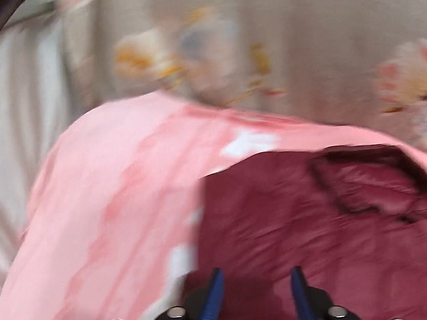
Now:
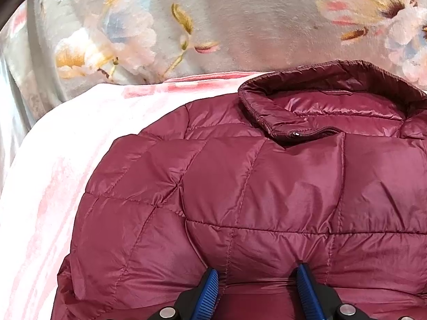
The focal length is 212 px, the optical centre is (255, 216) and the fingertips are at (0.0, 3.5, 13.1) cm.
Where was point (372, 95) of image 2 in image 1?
[399, 170]
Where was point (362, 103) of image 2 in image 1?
[391, 177]
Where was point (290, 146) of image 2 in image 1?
[345, 213]
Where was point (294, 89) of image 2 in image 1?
[348, 159]
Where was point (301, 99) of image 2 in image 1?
[352, 169]
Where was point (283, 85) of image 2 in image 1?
[341, 156]
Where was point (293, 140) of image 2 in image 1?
[349, 210]
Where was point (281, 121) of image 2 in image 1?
[343, 193]
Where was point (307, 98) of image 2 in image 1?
[356, 169]
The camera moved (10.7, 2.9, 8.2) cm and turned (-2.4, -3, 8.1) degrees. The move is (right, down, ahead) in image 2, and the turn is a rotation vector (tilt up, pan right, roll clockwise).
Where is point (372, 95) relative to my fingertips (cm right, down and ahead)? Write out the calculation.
In image 1: (399, 170)
Lens distortion: too large to triangulate
Depth ≈ 21.8 cm
Right of the camera ≈ 15.6 cm
Down from the camera ≈ -16.3 cm
From the fingertips = (right, down, depth) - fingertips = (15.6, -16.3, 21.8) - (0.0, 3.5, 13.1) = (15.6, -19.8, 8.7) cm
Between the fingers? no
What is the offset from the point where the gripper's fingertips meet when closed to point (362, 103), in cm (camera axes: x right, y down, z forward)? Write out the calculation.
In image 1: (391, 177)
Lens distortion: too large to triangulate
Depth ≈ 21.4 cm
Right of the camera ≈ 13.5 cm
Down from the camera ≈ -14.3 cm
From the fingertips = (right, down, depth) - fingertips = (13.5, -14.3, 21.4) - (0.0, 3.5, 13.1) = (13.5, -17.8, 8.3) cm
Between the fingers? no
